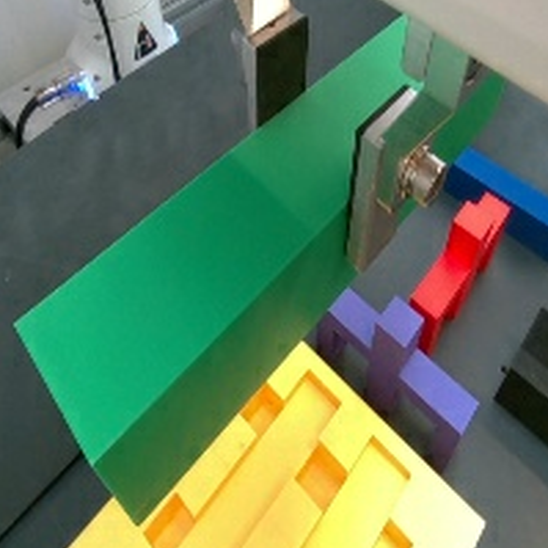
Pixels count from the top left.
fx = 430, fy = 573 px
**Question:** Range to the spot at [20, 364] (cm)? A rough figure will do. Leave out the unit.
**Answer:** 39

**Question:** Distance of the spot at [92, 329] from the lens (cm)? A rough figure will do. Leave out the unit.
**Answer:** 11

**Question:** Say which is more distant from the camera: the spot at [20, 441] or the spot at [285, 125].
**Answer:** spot at [20, 441]

